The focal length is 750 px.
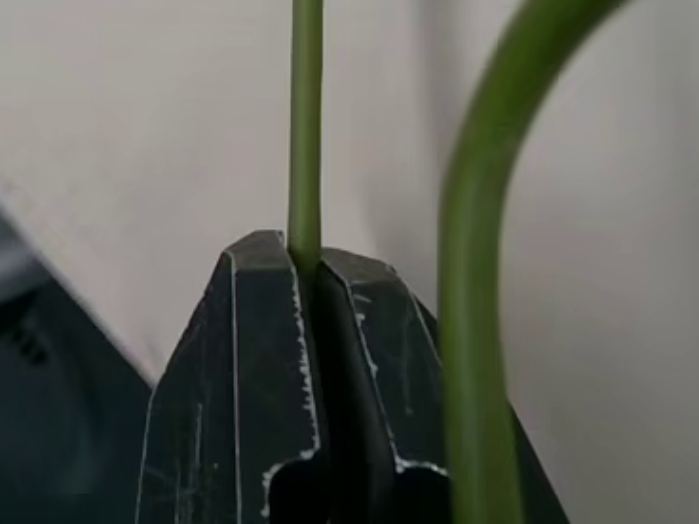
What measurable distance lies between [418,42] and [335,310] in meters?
0.08

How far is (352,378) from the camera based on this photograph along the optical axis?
0.225 ft

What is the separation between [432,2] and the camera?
0.14 metres

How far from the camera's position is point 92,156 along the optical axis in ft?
0.54

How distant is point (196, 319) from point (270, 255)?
0.037 ft

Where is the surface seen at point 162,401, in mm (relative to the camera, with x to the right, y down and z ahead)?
(-17, 13, 67)

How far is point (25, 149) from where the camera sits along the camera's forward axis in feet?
0.55

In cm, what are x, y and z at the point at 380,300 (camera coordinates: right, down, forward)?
(0.3, 0.4, 7.3)

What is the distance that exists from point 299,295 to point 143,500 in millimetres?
24

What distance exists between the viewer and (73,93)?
0.535 feet

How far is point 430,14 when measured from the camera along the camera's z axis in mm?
141

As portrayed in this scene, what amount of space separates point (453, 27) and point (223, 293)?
0.09 metres

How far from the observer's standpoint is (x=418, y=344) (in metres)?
0.07

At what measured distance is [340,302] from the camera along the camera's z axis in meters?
0.07

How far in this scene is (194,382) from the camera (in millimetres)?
65

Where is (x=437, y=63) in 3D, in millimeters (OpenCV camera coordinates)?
(16, -37, 142)
